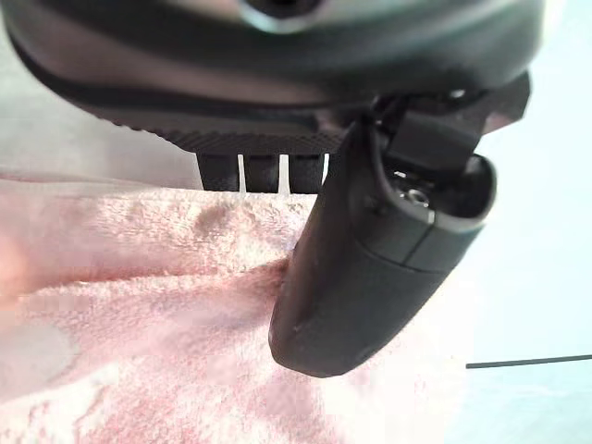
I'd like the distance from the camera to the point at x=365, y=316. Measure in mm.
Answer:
The camera is 65 mm from the point at x=365, y=316.
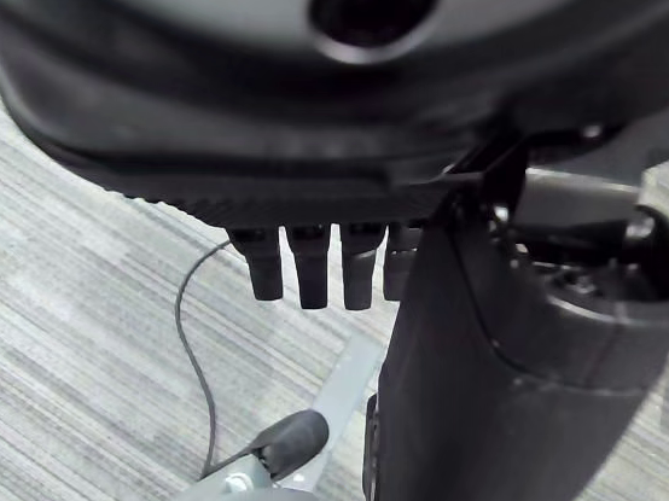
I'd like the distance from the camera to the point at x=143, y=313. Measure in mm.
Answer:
The camera is 548 mm from the point at x=143, y=313.
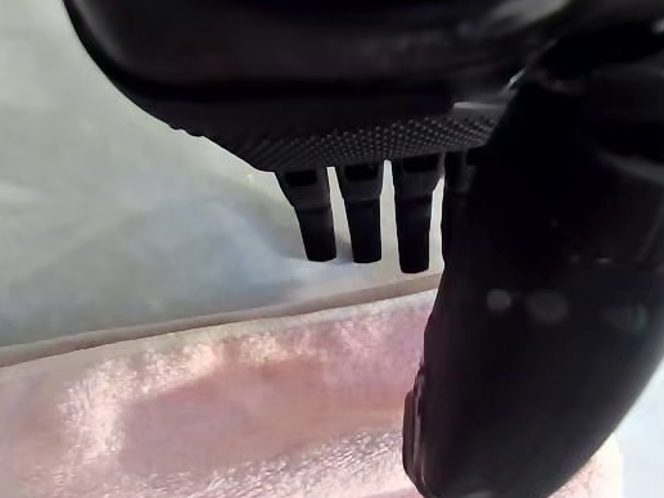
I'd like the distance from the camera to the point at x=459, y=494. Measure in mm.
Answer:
The camera is 73 mm from the point at x=459, y=494.
